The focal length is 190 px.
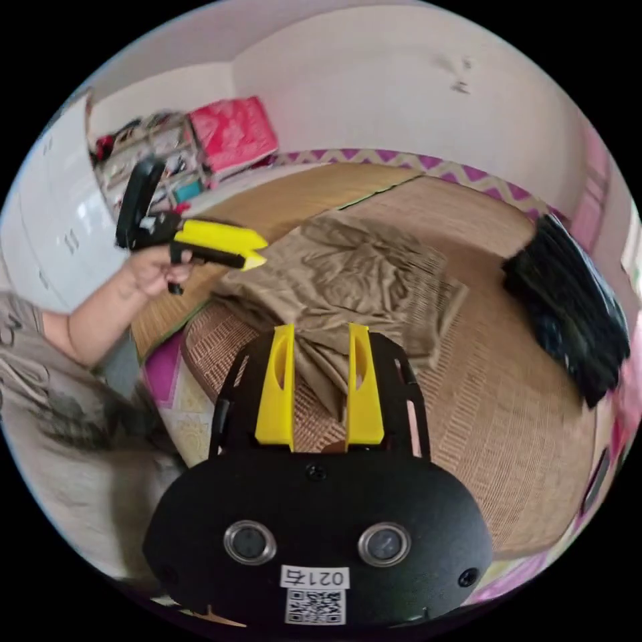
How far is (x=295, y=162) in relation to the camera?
1.670m

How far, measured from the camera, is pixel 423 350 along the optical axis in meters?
0.258

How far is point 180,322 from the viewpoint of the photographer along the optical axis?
1.039 ft

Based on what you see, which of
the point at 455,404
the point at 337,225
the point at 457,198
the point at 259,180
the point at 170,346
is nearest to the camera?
the point at 455,404

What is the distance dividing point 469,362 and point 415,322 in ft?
0.351

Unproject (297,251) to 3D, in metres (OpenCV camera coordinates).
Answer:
(-0.058, -0.171, 0.406)

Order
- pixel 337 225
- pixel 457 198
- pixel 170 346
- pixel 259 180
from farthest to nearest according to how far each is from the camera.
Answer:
pixel 259 180
pixel 457 198
pixel 337 225
pixel 170 346

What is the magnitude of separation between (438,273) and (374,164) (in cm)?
157.0

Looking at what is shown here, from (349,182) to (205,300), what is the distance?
92.9 centimetres

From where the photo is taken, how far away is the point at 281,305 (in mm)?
304

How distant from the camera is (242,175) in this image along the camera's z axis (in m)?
1.655

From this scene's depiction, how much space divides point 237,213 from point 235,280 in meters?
0.587

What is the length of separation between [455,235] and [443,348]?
0.435 metres

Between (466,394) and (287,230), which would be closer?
(466,394)

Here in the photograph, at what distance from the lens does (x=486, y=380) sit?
8.53 inches

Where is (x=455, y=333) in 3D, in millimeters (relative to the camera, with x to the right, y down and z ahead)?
(216, 8, 269)

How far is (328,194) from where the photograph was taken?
2.275 feet

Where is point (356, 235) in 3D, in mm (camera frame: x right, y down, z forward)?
(80, -229, 436)

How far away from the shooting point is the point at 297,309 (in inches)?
11.95

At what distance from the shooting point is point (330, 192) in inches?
28.08

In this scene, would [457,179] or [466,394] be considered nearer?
[466,394]

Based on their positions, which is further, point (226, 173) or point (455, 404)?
point (226, 173)

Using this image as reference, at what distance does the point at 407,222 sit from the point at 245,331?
550 mm
